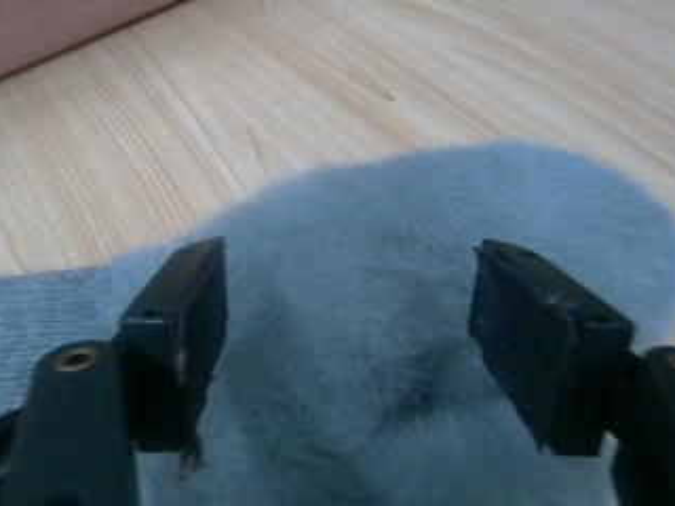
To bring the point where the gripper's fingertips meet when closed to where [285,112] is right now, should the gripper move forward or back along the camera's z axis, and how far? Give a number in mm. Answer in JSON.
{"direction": "forward", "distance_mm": 81}

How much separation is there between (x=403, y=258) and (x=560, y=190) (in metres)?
0.046

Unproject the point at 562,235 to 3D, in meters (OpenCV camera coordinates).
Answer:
(0.053, -0.004, 0.113)

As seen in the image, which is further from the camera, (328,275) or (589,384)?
(328,275)

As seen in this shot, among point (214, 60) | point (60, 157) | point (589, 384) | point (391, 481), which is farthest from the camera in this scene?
point (214, 60)

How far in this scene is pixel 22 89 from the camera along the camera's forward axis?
19.8cm

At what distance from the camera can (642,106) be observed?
0.656 ft

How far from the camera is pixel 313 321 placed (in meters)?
0.104

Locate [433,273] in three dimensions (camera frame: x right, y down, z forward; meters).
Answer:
(0.022, 0.005, 0.109)

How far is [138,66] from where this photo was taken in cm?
20.8

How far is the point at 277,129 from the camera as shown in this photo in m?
0.188

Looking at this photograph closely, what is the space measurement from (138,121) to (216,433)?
0.147m

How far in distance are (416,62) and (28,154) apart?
17.3cm

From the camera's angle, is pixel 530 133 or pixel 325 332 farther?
pixel 530 133

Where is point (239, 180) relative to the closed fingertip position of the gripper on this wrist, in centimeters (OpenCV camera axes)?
(-3.8, -3.4, 6.0)

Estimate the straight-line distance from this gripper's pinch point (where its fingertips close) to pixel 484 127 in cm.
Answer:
11.4

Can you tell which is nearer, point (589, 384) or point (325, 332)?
point (589, 384)

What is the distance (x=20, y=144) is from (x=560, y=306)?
0.205 meters

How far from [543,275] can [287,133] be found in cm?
13.3

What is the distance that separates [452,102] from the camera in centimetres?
19.9

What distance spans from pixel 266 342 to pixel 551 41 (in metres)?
0.208

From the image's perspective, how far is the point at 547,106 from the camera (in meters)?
0.199

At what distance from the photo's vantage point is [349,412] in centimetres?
10.1

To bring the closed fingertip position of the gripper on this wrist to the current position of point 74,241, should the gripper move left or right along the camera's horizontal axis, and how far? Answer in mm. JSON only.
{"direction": "left", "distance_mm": 94}

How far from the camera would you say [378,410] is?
102mm

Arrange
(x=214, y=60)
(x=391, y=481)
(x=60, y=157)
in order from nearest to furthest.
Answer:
(x=391, y=481)
(x=60, y=157)
(x=214, y=60)

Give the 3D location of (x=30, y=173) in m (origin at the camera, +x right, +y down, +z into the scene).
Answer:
(-0.121, -0.031, 0.172)
